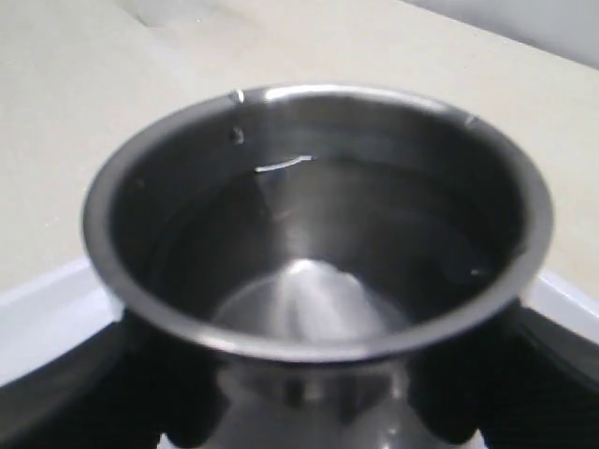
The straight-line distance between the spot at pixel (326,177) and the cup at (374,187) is 1.4 cm.
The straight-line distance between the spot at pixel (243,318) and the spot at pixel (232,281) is 1.1 cm.
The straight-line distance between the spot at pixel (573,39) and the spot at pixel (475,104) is 11.0 cm.
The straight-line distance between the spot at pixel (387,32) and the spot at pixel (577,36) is 14.5 cm.
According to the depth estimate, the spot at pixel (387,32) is 40.6 cm from the camera.
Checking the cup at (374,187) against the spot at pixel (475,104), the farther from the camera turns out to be the spot at pixel (475,104).
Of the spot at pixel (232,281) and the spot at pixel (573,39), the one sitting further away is the spot at pixel (573,39).
